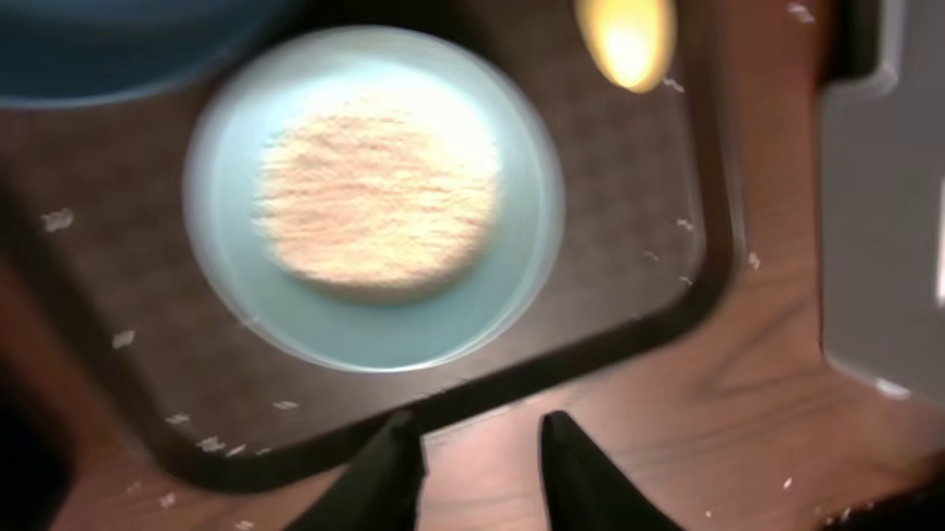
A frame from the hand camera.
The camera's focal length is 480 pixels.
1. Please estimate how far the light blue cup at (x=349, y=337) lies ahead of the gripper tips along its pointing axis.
3.4 in
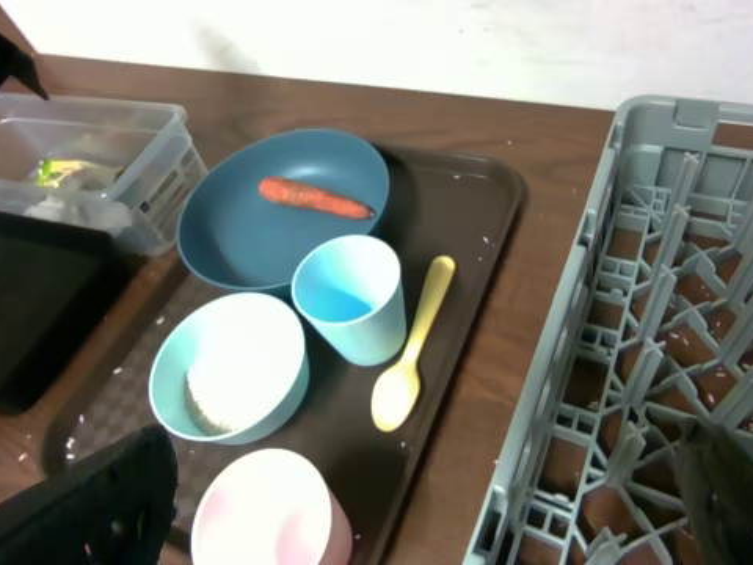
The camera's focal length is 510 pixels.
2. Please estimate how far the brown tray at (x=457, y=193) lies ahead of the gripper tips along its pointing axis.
16.6 in
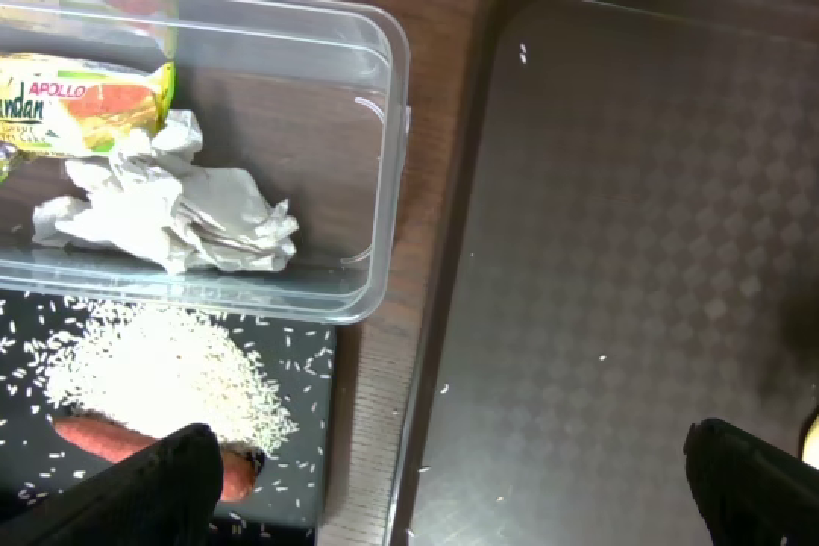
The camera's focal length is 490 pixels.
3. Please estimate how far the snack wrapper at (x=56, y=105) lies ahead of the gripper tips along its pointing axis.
8.6 in
